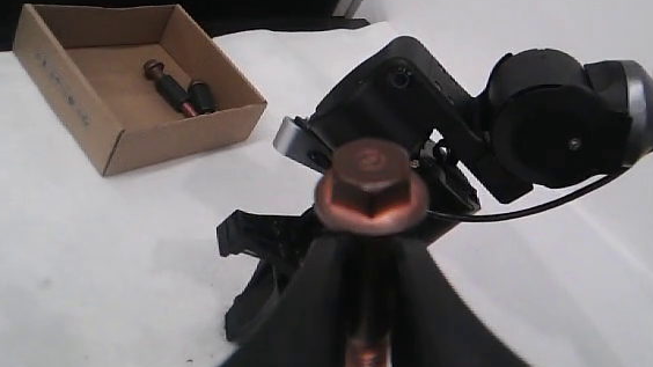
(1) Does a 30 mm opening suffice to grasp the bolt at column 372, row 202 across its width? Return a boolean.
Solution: True
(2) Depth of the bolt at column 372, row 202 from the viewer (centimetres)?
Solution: 9.3 cm.
